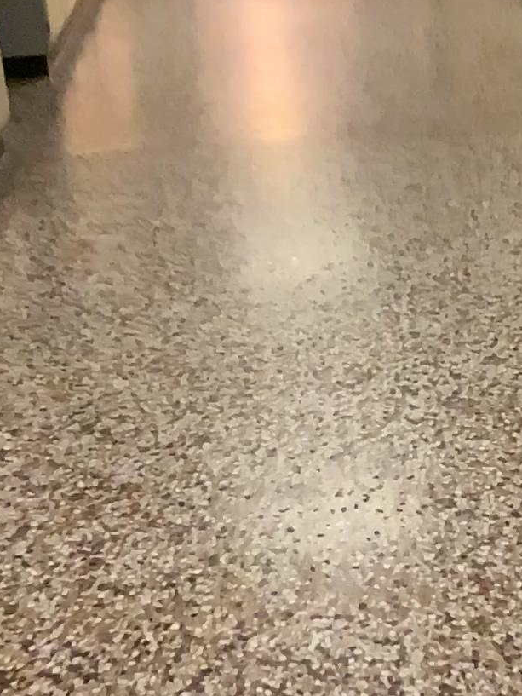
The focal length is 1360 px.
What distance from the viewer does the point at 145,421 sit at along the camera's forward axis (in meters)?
3.04

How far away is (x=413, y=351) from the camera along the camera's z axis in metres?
3.29

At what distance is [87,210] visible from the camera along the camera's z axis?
4.48 metres

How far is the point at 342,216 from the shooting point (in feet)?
14.0

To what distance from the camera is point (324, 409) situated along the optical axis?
3.04m

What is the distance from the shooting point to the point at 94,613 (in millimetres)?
2384

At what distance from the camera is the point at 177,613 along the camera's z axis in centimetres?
237

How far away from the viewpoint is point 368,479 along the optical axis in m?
2.74
